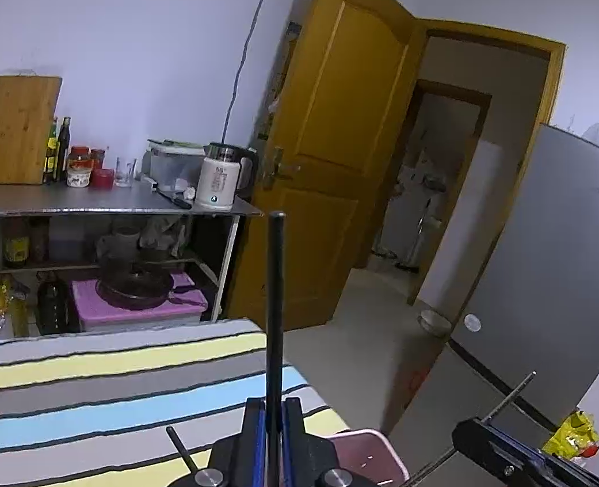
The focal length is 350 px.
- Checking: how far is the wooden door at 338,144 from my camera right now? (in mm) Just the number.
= 1657
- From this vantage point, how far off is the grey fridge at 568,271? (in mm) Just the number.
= 781
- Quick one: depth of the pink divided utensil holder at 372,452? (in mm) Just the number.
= 273
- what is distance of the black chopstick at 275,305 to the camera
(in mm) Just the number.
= 93
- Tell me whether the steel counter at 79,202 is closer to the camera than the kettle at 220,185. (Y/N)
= Y
